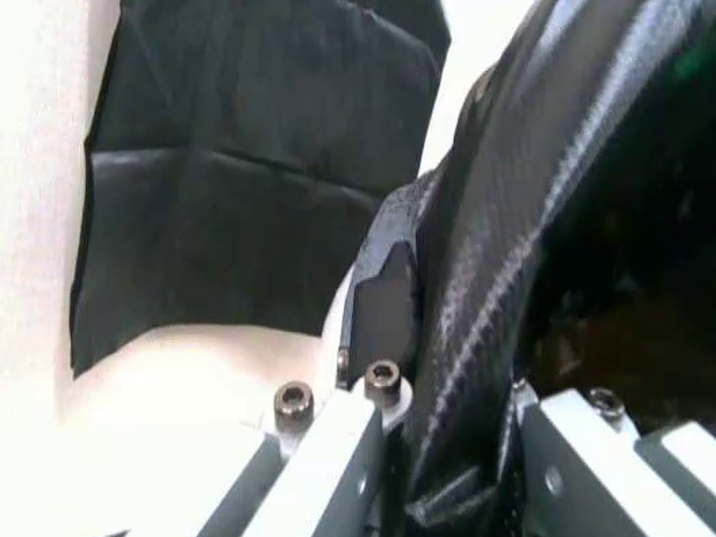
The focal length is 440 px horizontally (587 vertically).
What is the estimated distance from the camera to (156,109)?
28.2 cm

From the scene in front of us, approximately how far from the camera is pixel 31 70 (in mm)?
271

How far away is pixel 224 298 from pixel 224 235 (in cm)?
4.6

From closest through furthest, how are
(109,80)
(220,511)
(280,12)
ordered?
(220,511), (109,80), (280,12)

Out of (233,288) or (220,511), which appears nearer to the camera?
(220,511)

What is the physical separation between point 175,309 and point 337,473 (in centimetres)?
31.8

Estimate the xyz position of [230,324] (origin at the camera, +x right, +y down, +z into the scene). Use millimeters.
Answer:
(-115, 38, 403)

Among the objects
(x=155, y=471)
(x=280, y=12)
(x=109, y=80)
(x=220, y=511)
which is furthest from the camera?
(x=155, y=471)

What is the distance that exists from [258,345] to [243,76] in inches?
7.70

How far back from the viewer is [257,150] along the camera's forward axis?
14.33 inches

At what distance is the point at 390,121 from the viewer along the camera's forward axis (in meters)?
0.413

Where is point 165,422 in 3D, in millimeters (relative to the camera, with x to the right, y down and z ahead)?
(-173, 104, 401)

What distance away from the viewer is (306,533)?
64mm

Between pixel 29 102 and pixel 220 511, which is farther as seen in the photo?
pixel 29 102

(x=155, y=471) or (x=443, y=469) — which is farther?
(x=155, y=471)

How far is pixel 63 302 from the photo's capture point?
1.051 feet

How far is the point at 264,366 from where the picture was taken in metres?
0.451

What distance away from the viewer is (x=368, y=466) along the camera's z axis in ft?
0.277

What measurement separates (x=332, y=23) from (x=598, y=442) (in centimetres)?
35.1

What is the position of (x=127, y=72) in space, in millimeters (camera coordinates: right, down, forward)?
(-132, -84, 257)

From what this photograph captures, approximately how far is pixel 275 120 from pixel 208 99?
0.060 m

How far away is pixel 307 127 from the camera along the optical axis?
38.3 cm
